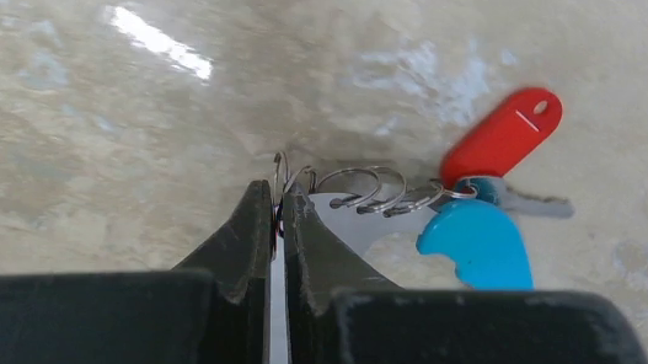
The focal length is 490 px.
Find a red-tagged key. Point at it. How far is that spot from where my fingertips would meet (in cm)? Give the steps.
Where the fingertips would meet: pixel (278, 190), depth ≈ 14.9 cm
Red-tagged key: pixel (525, 118), depth ≈ 16.7 cm
Ahead = object depth − fingertip depth = 16.7 − 14.9 = 1.8 cm
Right of the fingertips ≈ 8.6 cm
Down from the fingertips ≈ -2.2 cm
Distance = √(ahead² + right² + down²) = √(1.8² + 8.6² + (-2.2)²) = 9.1 cm
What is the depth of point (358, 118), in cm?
17.0
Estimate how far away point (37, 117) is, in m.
0.168
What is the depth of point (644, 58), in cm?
16.2
